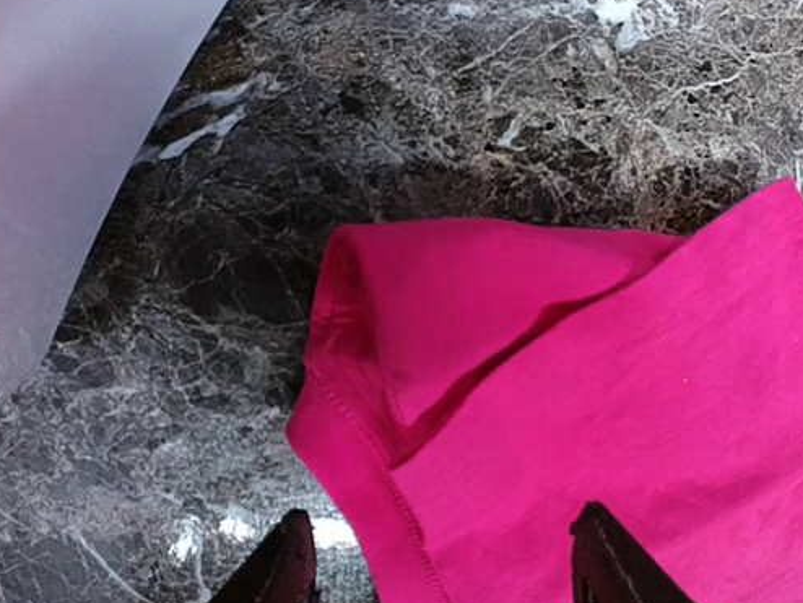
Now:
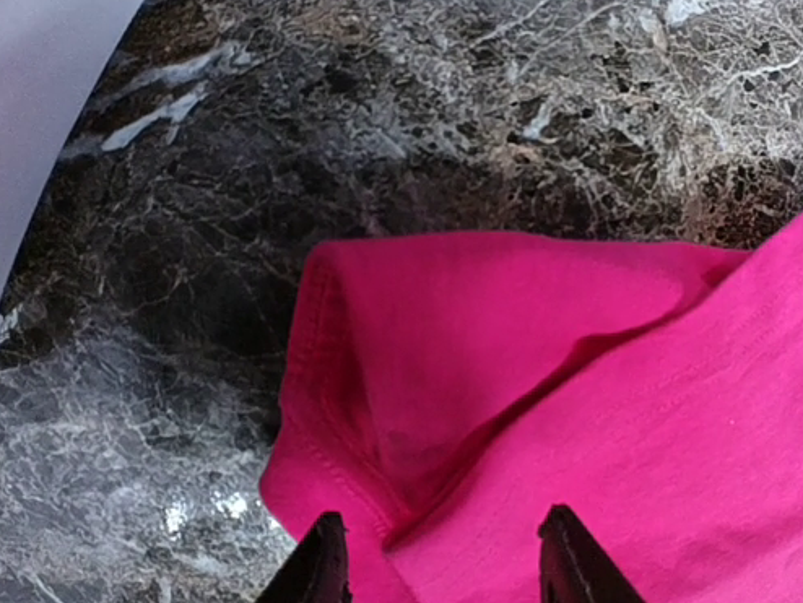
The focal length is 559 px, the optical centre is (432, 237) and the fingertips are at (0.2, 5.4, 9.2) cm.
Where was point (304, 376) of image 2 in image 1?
[324, 337]
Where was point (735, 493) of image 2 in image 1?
[697, 449]
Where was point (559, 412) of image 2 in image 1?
[531, 365]
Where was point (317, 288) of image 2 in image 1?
[335, 265]
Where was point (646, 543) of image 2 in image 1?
[619, 493]
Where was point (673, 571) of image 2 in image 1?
[646, 520]
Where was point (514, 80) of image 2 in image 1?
[489, 101]
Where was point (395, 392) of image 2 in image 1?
[398, 338]
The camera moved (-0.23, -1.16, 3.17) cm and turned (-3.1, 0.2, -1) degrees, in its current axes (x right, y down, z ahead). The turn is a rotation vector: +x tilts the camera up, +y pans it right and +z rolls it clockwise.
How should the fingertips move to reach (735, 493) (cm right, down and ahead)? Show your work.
Match in image 1: (697, 449)
Lens distortion: too large to triangulate
Depth: about 13.5 cm
Right of the camera: about 8.9 cm
Down from the camera: about 7.5 cm
From the fingertips = (right, down, depth) - fingertips = (8.9, 7.5, 13.5) - (0.2, 5.4, 9.2) = (8.7, 2.1, 4.3) cm
Between the fingers? no
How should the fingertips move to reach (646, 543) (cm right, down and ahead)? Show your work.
Match in image 1: (619, 493)
Lens distortion: too large to triangulate
Depth: about 13.5 cm
Right of the camera: about 6.1 cm
Down from the camera: about 8.7 cm
From the fingertips = (right, down, depth) - fingertips = (6.1, 8.7, 13.5) - (0.2, 5.4, 9.2) = (5.9, 3.3, 4.3) cm
Between the fingers? no
